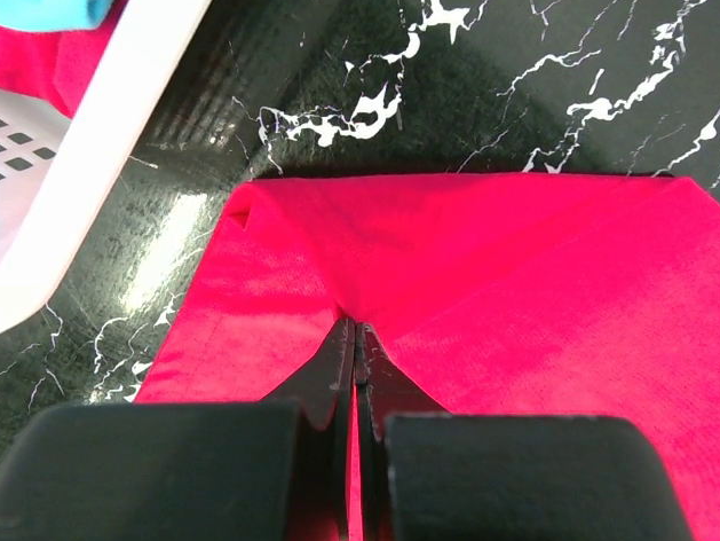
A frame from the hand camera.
Q: Range to pixel (654, 236), in cm?
A: 23.5
Q: Is pixel (275, 315) nearer to the camera than pixel (487, 25), or the other way round?
A: pixel (487, 25)
Q: Measure how far pixel (666, 218) and pixel (538, 279) are from each other. Give it in cm.
A: 7.1
Q: For pixel (666, 218) and pixel (373, 25), whose distance to the camera is larger?
A: pixel (666, 218)
Q: How far from the camera would you say pixel (538, 279) is, in cm?
A: 24.4
Q: I'd like to know the distance between pixel (301, 264) and pixel (487, 25). Give it in cm.
A: 13.8
Q: Could you check if pixel (301, 264) is closer to the camera than 48 centimetres?
A: yes
